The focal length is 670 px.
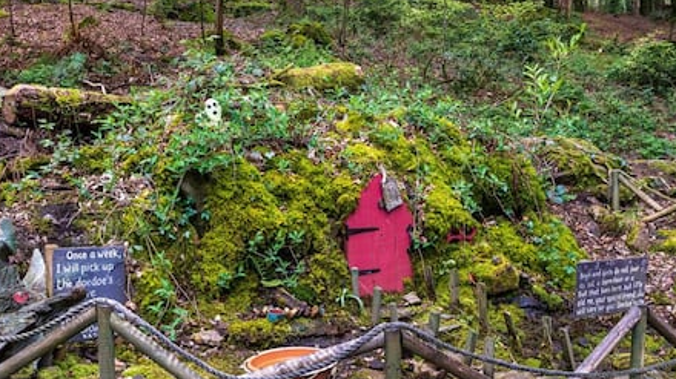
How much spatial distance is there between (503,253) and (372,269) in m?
1.37

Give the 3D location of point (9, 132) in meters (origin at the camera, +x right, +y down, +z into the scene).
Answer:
(-3.46, -0.59, 7.13)

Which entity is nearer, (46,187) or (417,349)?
(417,349)

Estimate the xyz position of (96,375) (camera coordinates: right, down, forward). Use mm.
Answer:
(-1518, 1165, 4111)

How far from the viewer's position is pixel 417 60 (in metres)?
14.0

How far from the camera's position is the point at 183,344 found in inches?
187

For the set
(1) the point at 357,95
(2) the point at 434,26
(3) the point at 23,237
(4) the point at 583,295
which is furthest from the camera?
(2) the point at 434,26

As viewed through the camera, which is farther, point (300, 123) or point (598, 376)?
point (300, 123)

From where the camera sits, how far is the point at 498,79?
1341cm

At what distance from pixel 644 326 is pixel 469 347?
1120 mm

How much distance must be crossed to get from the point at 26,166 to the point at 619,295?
16.8ft

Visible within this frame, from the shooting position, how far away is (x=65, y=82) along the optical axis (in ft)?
30.4

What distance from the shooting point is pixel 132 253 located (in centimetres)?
525

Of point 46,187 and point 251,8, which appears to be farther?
point 251,8

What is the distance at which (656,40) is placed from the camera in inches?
680

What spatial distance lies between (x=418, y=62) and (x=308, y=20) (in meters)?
2.88

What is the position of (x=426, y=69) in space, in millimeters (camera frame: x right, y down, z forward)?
(1678, -2259, 13165)

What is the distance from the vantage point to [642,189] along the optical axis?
908cm

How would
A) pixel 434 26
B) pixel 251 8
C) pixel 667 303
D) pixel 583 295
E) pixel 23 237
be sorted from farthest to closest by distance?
1. pixel 251 8
2. pixel 434 26
3. pixel 667 303
4. pixel 23 237
5. pixel 583 295

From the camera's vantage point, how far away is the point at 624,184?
860cm

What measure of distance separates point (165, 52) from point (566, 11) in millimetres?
11354

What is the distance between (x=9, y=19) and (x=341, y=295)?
1011 centimetres

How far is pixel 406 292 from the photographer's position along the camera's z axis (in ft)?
19.1
